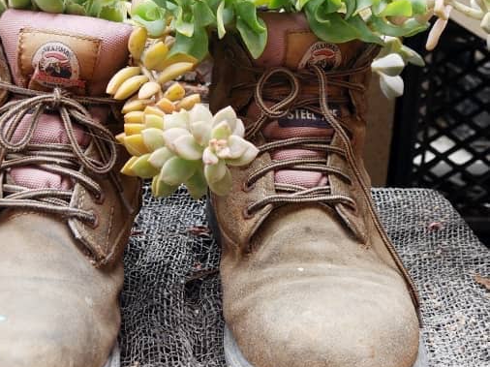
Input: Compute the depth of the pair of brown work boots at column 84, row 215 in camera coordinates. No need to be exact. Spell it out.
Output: Seven hundred fifty millimetres
